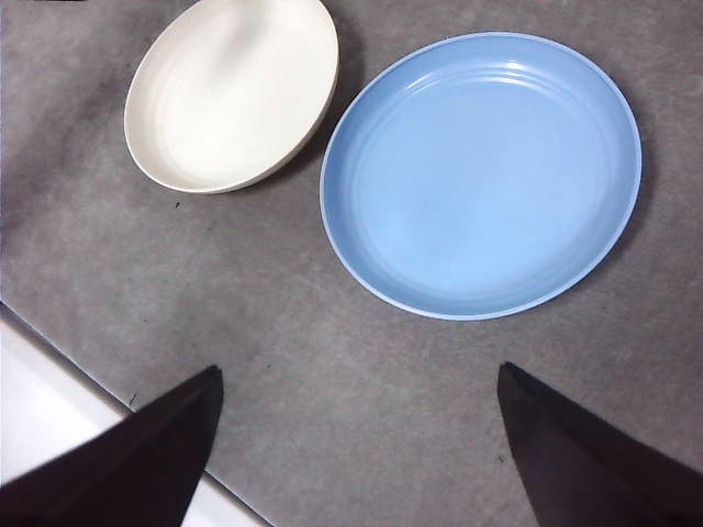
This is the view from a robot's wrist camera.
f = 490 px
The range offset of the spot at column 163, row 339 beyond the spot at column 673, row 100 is 6.9 centimeters.
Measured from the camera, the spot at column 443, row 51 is 35.2 centimeters away.
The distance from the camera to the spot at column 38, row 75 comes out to 53.7 centimeters.
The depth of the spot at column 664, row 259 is 28.8 centimeters.
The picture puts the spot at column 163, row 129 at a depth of 43.7 centimeters.
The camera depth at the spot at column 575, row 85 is 32.2 centimeters.
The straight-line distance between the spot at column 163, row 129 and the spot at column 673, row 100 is 39.2 centimeters.
